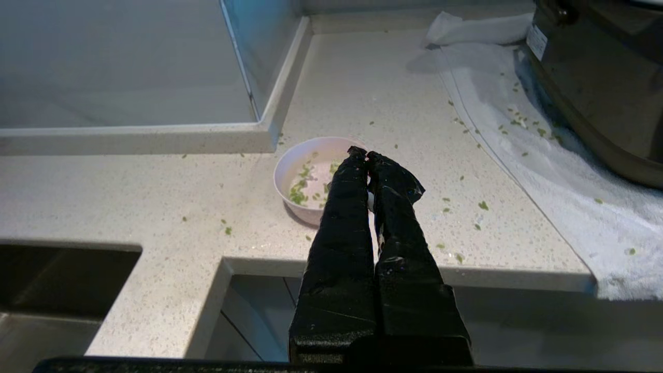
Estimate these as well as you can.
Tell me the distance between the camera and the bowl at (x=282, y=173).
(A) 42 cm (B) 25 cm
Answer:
A
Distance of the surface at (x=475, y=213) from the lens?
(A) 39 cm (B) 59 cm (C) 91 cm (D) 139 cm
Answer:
A
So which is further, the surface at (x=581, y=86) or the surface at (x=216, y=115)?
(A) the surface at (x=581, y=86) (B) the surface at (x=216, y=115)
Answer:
B
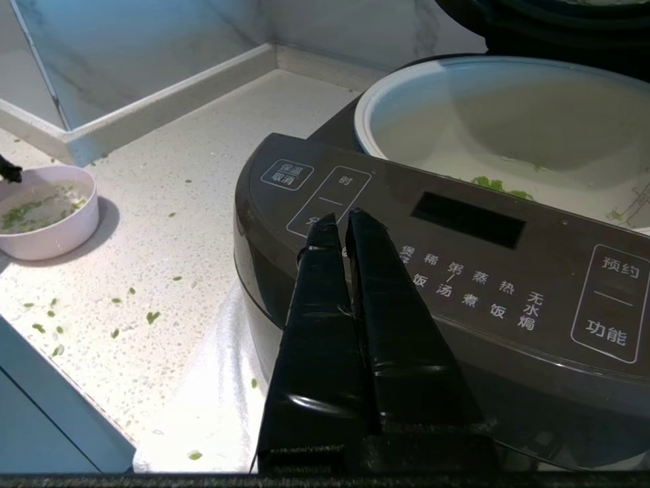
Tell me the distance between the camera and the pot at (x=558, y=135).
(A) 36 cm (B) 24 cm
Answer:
A
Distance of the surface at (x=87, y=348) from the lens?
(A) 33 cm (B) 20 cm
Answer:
A
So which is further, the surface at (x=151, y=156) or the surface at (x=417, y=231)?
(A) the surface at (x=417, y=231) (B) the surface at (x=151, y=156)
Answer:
B
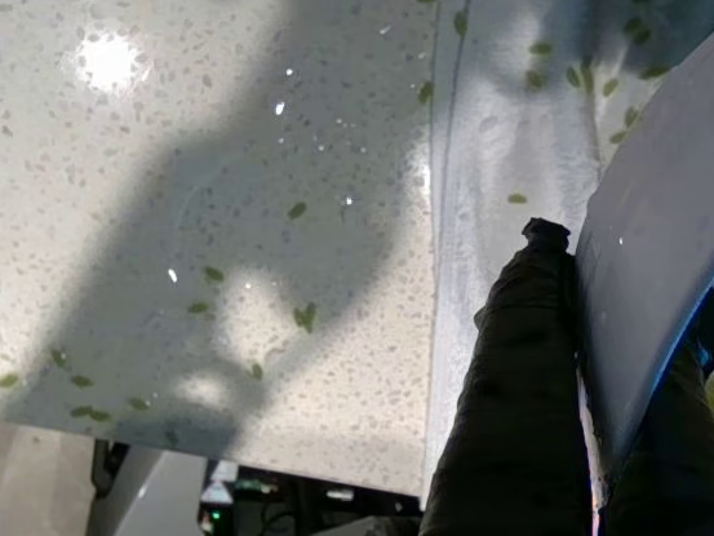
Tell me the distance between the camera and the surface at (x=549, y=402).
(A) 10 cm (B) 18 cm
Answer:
A
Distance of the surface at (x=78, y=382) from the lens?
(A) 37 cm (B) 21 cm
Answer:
A
